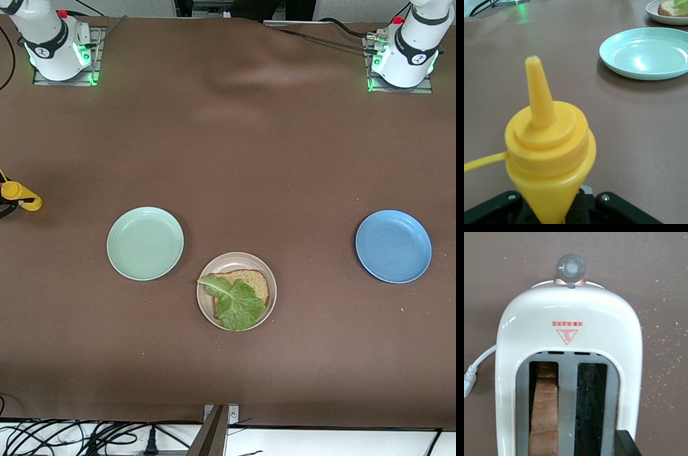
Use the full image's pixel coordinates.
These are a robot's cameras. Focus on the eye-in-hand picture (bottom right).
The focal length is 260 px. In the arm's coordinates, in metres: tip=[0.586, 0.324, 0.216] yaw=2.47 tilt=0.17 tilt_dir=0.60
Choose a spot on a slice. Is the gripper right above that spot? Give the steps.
Slice: at (545, 442)
Spot straight below the gripper: (541, 419)
Gap right in the image ~ 0.004 m
Gap up in the image ~ -0.007 m
Image right, in the arm's axes = (cos(yaw), sin(yaw)) = (cos(2.47), sin(2.47)) = (-0.783, 0.622)
Image up, in the arm's axes = (-sin(yaw), cos(yaw)) = (-0.622, -0.783)
Move = gap right * image right + gap up * image up = 0.004 * (-0.783, 0.622) + (-0.007) * (-0.622, -0.783) = (0.001, 0.008) m
Target = tip + move = (0.586, 0.324) + (0.001, 0.008) = (0.587, 0.332) m
Length of the move = sqrt(0.001**2 + 0.008**2) = 0.008 m
Lined up (within 0.02 m)? 0.008 < 0.02, so yes
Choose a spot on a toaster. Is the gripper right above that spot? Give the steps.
Toaster: at (566, 340)
Spot straight below the gripper: (541, 419)
Gap right in the image ~ 0.018 m
Gap up in the image ~ 0.045 m
Image right, in the arm's axes = (cos(yaw), sin(yaw)) = (cos(2.47), sin(2.47)) = (-0.783, 0.622)
Image up, in the arm's axes = (-sin(yaw), cos(yaw)) = (-0.622, -0.783)
Move = gap right * image right + gap up * image up = 0.018 * (-0.783, 0.622) + 0.045 * (-0.622, -0.783) = (-0.042, -0.024) m
Target = tip + move = (0.586, 0.324) + (-0.042, -0.024) = (0.544, 0.300) m
Length of the move = sqrt((-0.042)**2 + (-0.024)**2) = 0.048 m
Lined up (within 0.02 m)? 0.048 >= 0.02, so no
